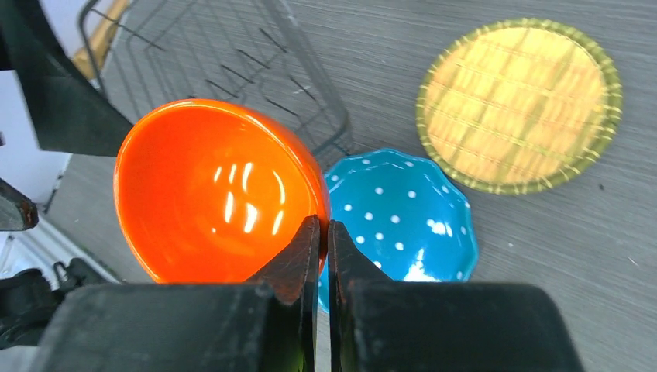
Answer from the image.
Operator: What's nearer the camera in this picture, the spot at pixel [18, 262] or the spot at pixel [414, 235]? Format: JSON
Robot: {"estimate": "spot at pixel [414, 235]"}
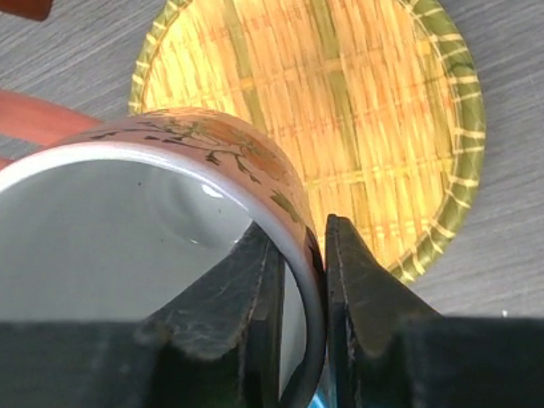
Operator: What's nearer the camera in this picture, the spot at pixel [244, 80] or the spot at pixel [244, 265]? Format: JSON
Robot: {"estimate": "spot at pixel [244, 265]"}
